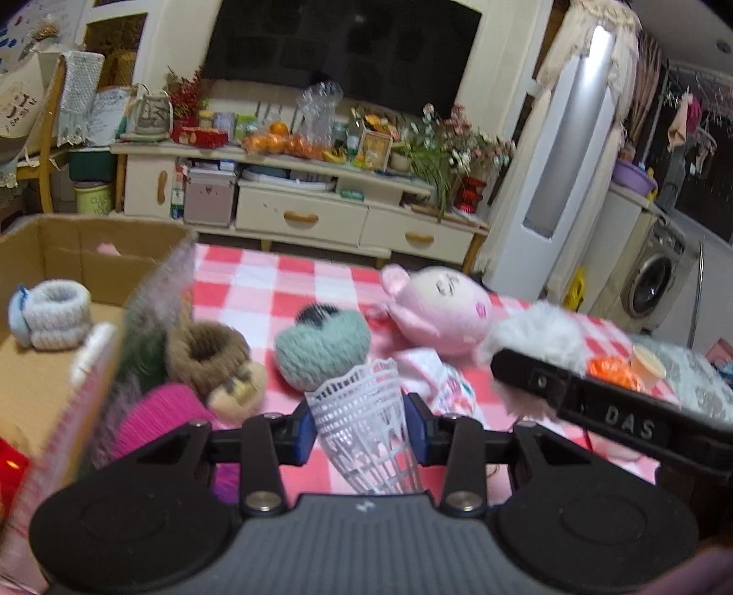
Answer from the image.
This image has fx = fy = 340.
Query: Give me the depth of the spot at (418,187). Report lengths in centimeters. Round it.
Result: about 134 centimetres
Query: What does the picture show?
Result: A black gripper holds a white plastic shuttlecock over a table with a red-and-white checked cloth, plush items and an open cardboard box, in a room with a TV, a cabinet and a washing machine behind.
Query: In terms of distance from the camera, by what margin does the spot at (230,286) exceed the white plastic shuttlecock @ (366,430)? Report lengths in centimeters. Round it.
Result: about 26 centimetres
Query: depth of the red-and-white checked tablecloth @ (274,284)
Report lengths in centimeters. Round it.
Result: about 41 centimetres
